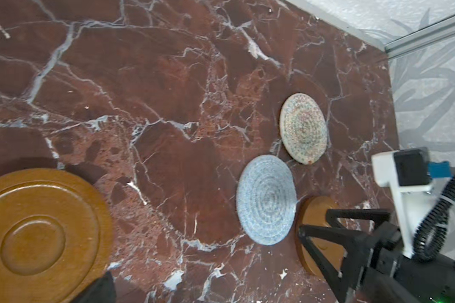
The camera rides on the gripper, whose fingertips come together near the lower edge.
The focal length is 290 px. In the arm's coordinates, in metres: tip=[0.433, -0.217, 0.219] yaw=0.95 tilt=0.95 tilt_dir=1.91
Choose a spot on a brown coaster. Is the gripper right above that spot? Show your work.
Brown coaster: at (22, 246)
Where the gripper would land: (94, 245)
Error right in the picture ≈ -0.049 m
Error up in the picture ≈ 0.002 m
Picture right, in the arm's axes = (cos(yaw), sin(yaw)) = (cos(0.95), sin(0.95)) = (0.582, 0.813)
Picture up, in the arm's axes = (-sin(yaw), cos(yaw)) = (-0.813, 0.582)
Move = error right × picture right + error up × picture up = -0.049 × (0.582, 0.813) + 0.002 × (-0.813, 0.582) = (-0.030, -0.039) m
Target = tip + move = (0.433, -0.217) + (-0.030, -0.039) = (0.403, -0.256) m
Length of the move = √((-0.030)² + (-0.039)²) = 0.049 m
Lined up (within 0.02 m)? 0.049 ≥ 0.02, so no
